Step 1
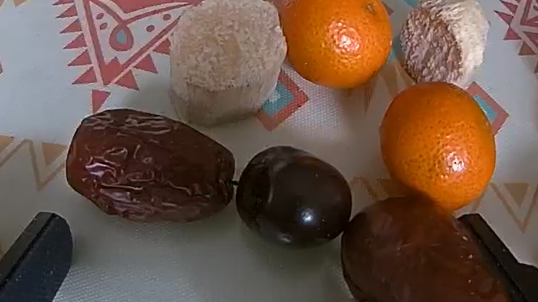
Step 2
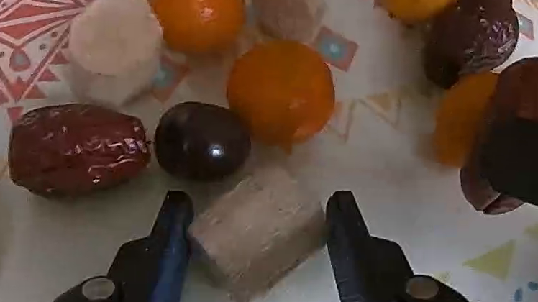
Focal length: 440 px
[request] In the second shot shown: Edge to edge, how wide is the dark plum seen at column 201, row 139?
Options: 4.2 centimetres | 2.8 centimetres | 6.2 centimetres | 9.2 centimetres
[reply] 2.8 centimetres
